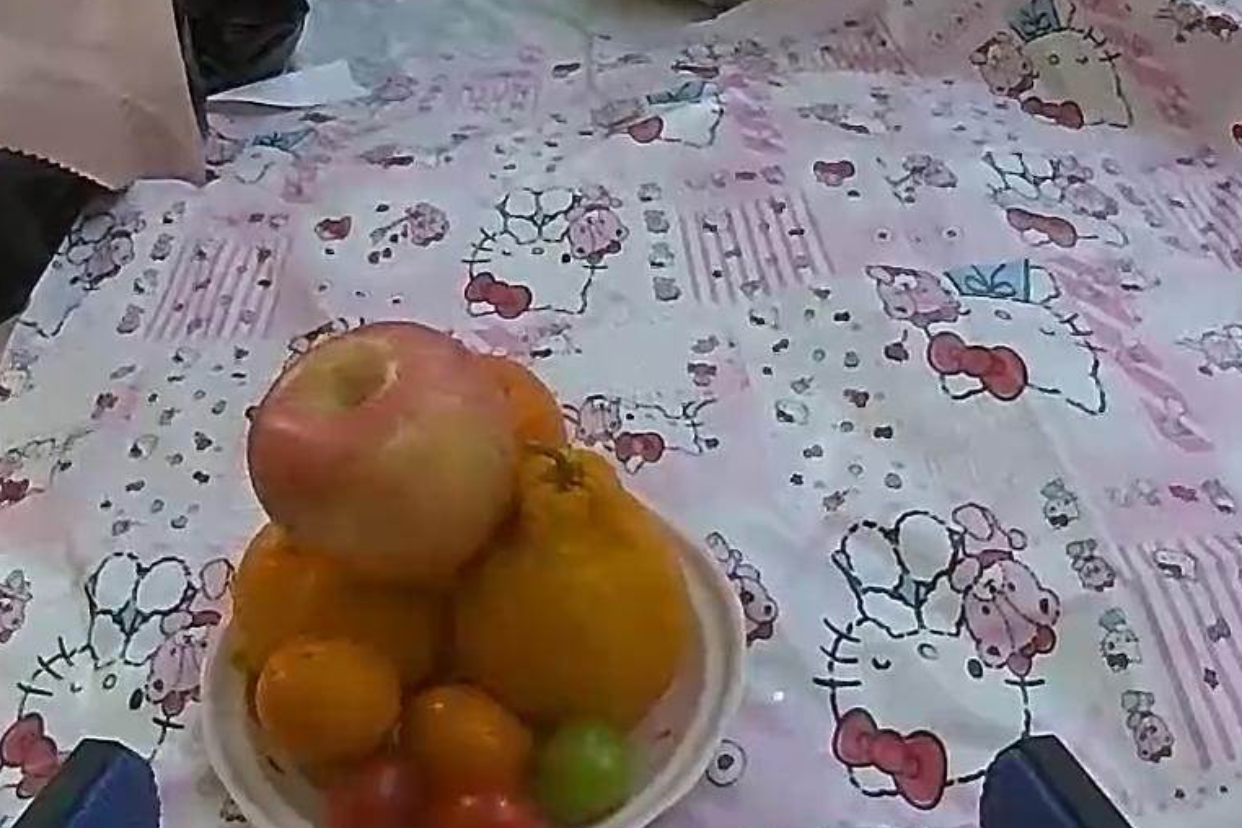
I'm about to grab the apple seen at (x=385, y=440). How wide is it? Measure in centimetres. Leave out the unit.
8.3
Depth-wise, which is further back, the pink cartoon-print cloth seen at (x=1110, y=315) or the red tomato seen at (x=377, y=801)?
pink cartoon-print cloth
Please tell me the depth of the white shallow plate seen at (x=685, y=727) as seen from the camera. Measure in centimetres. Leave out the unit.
33.3
